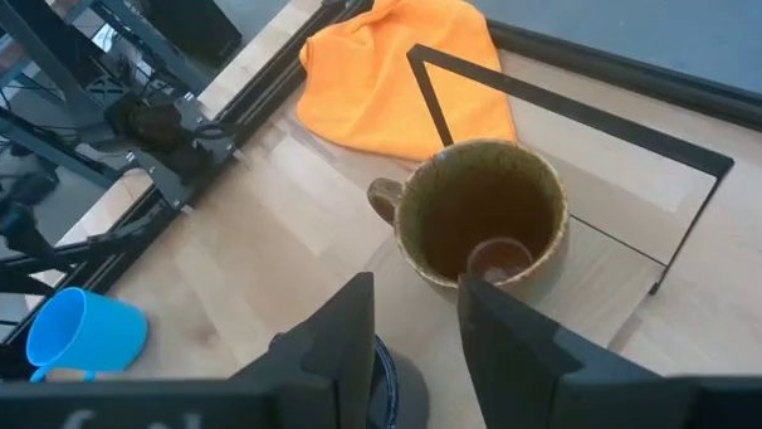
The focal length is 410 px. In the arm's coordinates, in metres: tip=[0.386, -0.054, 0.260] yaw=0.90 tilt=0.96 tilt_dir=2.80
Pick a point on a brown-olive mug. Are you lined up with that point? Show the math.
Brown-olive mug: at (480, 227)
Spot straight below the gripper: (543, 407)
Gap right in the image: about -0.016 m
Gap up in the image: about 0.123 m
Image right, in the arm's axes = (cos(yaw), sin(yaw)) = (cos(0.90), sin(0.90)) = (0.622, 0.783)
Image up, in the arm's axes = (-sin(yaw), cos(yaw)) = (-0.783, 0.622)
Move = gap right * image right + gap up * image up = -0.016 * (0.622, 0.783) + 0.123 * (-0.783, 0.622) = (-0.106, 0.064) m
Goal = tip + move = (0.386, -0.054) + (-0.106, 0.064) = (0.280, 0.010) m
Distance to move = sqrt((-0.106)^2 + 0.064^2) = 0.124 m
Lined up (within 0.02 m)? 0.124 >= 0.02, so no
